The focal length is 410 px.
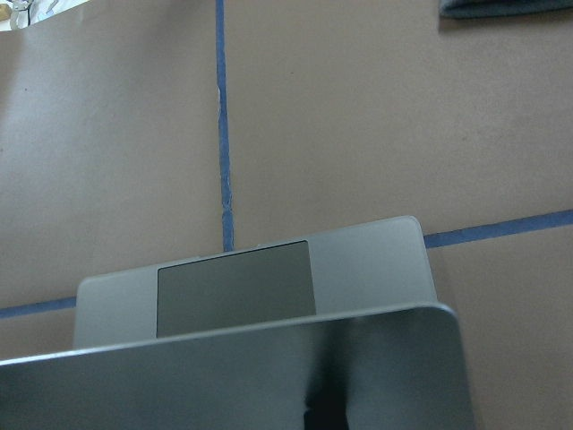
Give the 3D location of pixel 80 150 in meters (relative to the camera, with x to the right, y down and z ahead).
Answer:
(-0.229, -0.069, 0.458)

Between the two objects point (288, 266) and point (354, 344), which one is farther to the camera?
point (288, 266)

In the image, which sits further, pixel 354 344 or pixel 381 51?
pixel 381 51

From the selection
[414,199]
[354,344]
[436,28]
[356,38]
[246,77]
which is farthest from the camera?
[246,77]

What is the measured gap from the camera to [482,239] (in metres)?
0.29

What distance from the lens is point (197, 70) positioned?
0.44 meters

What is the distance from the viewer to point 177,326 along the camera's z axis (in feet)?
1.10

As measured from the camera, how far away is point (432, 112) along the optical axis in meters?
0.34

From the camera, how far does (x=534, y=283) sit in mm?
271

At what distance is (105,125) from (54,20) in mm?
230

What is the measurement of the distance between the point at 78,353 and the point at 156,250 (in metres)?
0.23

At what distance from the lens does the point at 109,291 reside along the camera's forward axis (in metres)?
0.37

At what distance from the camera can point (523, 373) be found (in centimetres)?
25.6

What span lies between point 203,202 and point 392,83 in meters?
0.20

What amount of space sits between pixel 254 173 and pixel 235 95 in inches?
3.66

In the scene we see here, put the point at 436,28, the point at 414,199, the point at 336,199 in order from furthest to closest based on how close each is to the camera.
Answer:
the point at 436,28 > the point at 336,199 > the point at 414,199

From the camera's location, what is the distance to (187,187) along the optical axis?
39.2cm

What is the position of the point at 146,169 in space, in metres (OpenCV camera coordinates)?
(-0.142, -0.044, 0.417)

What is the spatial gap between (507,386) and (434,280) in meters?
0.08

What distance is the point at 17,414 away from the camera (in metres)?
0.18

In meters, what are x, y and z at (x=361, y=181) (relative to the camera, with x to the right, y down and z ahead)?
(0.060, -0.026, 0.336)

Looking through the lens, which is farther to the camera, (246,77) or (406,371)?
(246,77)

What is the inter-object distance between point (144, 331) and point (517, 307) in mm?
281
